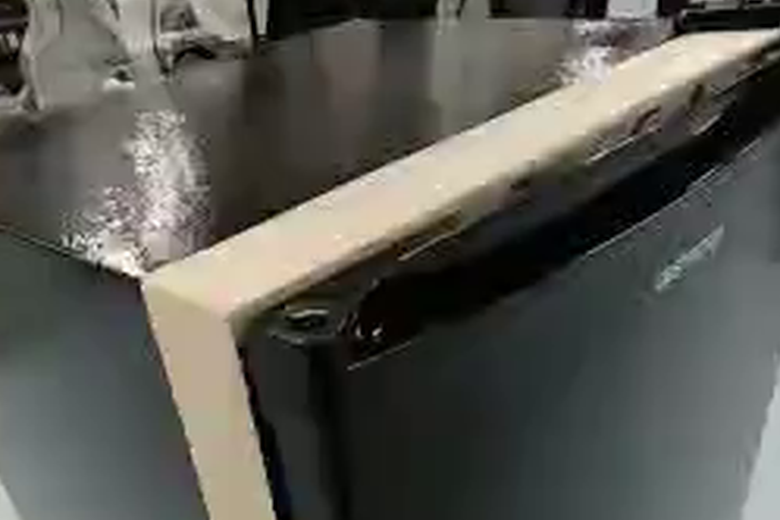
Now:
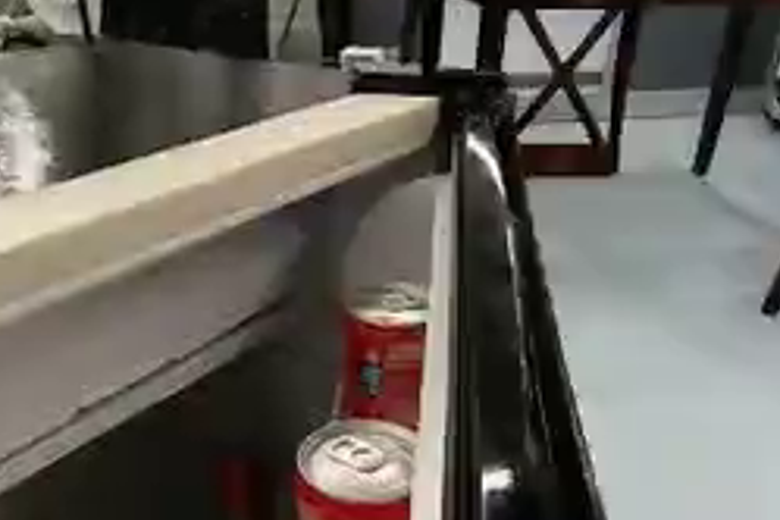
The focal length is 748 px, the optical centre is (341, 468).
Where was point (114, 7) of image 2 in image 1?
[280, 11]
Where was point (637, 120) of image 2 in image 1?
out of view
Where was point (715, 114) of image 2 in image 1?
out of view
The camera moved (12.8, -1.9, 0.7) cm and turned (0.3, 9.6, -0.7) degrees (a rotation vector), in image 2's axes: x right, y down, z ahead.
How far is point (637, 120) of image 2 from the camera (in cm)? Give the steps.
Same point in image 1: out of view, so can't triangulate
Estimated depth ≈ 365.0 cm
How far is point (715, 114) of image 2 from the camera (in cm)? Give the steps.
Same point in image 1: out of view, so can't triangulate
Estimated depth ≈ 289.6 cm
